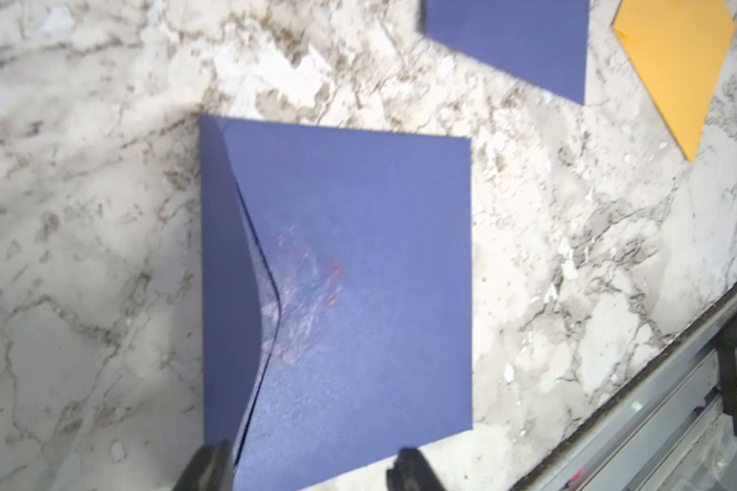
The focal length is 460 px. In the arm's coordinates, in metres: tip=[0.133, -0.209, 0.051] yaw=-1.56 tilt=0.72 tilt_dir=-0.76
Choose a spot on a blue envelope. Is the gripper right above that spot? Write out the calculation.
Blue envelope: at (336, 212)
Spot straight below the gripper: (240, 407)
Gap right in the picture ~ 0.038 m
Gap up in the picture ~ 0.050 m
Picture right, in the arm's axes = (cos(yaw), sin(yaw)) = (cos(-1.56), sin(-1.56)) = (0.011, -1.000)
Picture up, in the arm's axes = (-sin(yaw), cos(yaw)) = (1.000, 0.011)
Move = gap right * picture right + gap up * picture up = 0.038 * (0.011, -1.000) + 0.050 * (1.000, 0.011) = (0.050, -0.037) m
Target = tip + move = (0.133, -0.209) + (0.050, -0.037) = (0.183, -0.246) m
Length of the move = sqrt(0.050**2 + (-0.037)**2) = 0.062 m
Lined up (within 0.02 m)? 0.062 >= 0.02, so no
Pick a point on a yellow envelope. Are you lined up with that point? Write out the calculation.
Yellow envelope: at (673, 22)
Spot straight below the gripper: (240, 407)
Gap right in the picture ~ 0.277 m
Gap up in the picture ~ 0.156 m
Picture right, in the arm's axes = (cos(yaw), sin(yaw)) = (cos(-1.56), sin(-1.56)) = (0.011, -1.000)
Picture up, in the arm's axes = (-sin(yaw), cos(yaw)) = (1.000, 0.011)
Move = gap right * picture right + gap up * picture up = 0.277 * (0.011, -1.000) + 0.156 * (1.000, 0.011) = (0.159, -0.275) m
Target = tip + move = (0.133, -0.209) + (0.159, -0.275) = (0.292, -0.484) m
Length of the move = sqrt(0.159**2 + (-0.275)**2) = 0.318 m
Lined up (within 0.02 m)? 0.318 >= 0.02, so no
